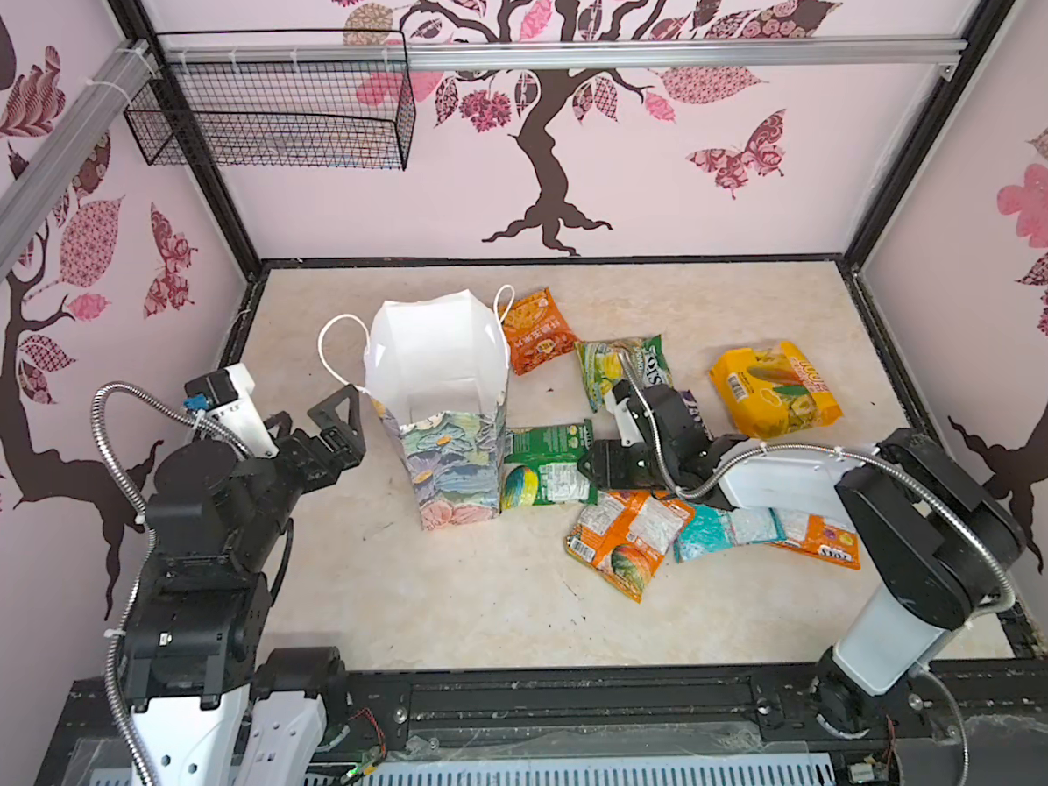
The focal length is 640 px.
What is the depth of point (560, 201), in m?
1.191
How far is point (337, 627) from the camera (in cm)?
81.9
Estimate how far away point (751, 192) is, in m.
1.190
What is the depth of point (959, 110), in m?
0.992
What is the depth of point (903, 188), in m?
1.118
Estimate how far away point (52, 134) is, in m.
0.745
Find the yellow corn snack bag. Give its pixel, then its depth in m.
(767, 388), 0.986 m
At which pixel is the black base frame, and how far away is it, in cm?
(1030, 738), 74.1 cm
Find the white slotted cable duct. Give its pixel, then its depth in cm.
(792, 770), 72.2 cm
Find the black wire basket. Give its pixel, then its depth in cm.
(320, 114), 81.4 cm
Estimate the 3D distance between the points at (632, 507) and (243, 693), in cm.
55.9
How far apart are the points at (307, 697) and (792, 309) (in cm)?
96.8
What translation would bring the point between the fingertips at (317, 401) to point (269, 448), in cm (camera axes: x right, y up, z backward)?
-1.0, -2.9, 10.0
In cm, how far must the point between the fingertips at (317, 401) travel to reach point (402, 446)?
11.0
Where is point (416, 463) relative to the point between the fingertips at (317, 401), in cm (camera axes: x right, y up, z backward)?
9.1, -8.3, -8.1
